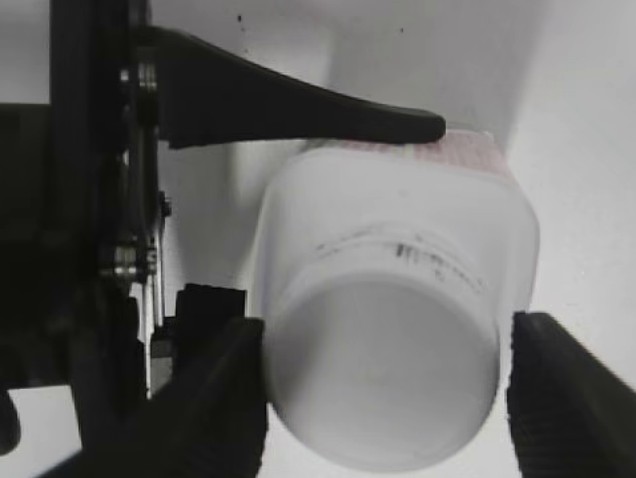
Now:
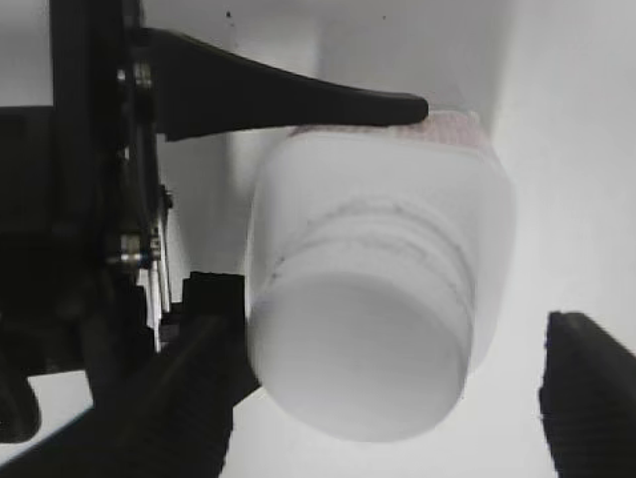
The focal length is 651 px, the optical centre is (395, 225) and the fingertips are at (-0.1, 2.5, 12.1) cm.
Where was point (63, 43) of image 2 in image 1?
[62, 40]
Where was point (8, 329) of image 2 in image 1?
out of view
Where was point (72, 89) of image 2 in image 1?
[71, 88]
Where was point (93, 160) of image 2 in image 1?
[90, 164]
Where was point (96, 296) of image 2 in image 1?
[87, 309]
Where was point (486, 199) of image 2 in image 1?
[505, 227]
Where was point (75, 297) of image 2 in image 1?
[64, 310]
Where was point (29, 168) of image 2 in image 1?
[21, 170]
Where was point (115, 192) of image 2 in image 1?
[111, 199]
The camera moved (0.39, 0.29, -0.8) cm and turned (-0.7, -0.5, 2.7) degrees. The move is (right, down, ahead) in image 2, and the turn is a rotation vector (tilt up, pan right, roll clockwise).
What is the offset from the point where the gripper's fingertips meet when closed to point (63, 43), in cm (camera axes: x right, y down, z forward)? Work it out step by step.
In image 1: (62, 40)
Lens distortion: small
With the camera's turn undone = (62, 40) rotated by (0.7, 0.5, -2.7) degrees = (60, 48)
Parallax in y = 48 - 43 = 5 px, too small to triangulate
Depth ≈ 14.4 cm
Right of the camera = (x - centre x) * depth / focal length = (63 - 395) * 14.4 / 651 = -7.3 cm
Down from the camera = (y - centre y) * depth / focal length = (43 - 225) * 14.4 / 651 = -4.0 cm
Offset = (right, down, depth) - fingertips = (-7.3, -4.0, 14.4) - (-0.1, 2.5, 12.1) = (-7.2, -6.5, 2.3) cm
Would the fingertips close on that exact spot? no
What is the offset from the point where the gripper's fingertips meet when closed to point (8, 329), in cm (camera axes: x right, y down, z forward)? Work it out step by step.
In image 1: out of view, so can't triangulate
Depth ≈ 13.5 cm
Right of the camera = (x - centre x) * depth / focal length = (8 - 395) * 13.5 / 651 = -8.0 cm
Down from the camera = (y - centre y) * depth / focal length = (329 - 225) * 13.5 / 651 = 2.2 cm
Offset = (right, down, depth) - fingertips = (-8.0, 2.2, 13.5) - (-0.1, 2.5, 12.1) = (-7.9, -0.3, 1.4) cm
Would the fingertips close on that exact spot? no
